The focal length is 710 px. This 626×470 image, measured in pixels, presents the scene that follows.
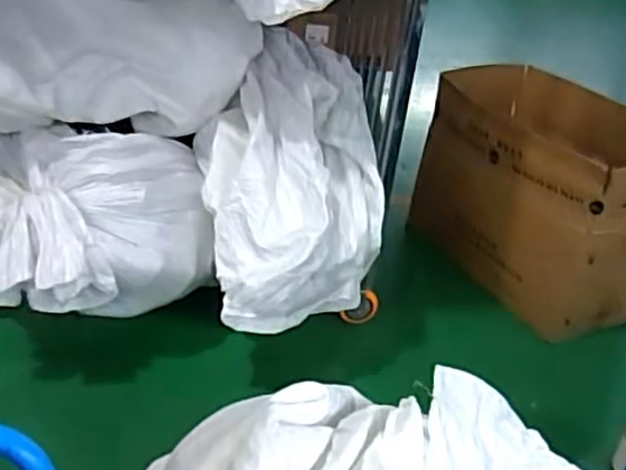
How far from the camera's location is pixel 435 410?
763 millimetres

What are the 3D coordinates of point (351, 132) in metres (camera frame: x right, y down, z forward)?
(0.087, -0.231, 1.611)

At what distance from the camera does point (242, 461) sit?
0.602 meters

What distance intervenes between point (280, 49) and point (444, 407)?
1.240m

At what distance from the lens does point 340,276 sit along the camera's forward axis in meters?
1.539

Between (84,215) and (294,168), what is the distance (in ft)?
1.495

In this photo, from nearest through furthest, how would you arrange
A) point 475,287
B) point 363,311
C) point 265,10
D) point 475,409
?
point 475,409
point 265,10
point 363,311
point 475,287

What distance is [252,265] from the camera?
147.5 centimetres

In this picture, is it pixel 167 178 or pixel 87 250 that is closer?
pixel 87 250

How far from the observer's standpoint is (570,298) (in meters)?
1.834

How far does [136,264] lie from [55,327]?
355 mm

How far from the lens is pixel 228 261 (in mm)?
1510

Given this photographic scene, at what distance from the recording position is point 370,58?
287.5 cm

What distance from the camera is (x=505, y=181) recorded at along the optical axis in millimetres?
1886

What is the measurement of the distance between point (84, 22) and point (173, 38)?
0.661 ft

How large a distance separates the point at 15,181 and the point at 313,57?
0.814 metres

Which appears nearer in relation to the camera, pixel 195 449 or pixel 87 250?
pixel 195 449

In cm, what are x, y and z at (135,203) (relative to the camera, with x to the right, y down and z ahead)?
(-38.4, -6.9, 154.0)

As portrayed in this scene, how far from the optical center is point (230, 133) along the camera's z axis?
60.32 inches

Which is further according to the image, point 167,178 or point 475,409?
point 167,178

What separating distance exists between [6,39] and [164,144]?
407 millimetres

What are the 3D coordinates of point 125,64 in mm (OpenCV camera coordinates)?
(-416, -378, 1568)

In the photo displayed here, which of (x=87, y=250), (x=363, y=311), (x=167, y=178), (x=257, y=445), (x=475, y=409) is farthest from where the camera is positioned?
(x=363, y=311)
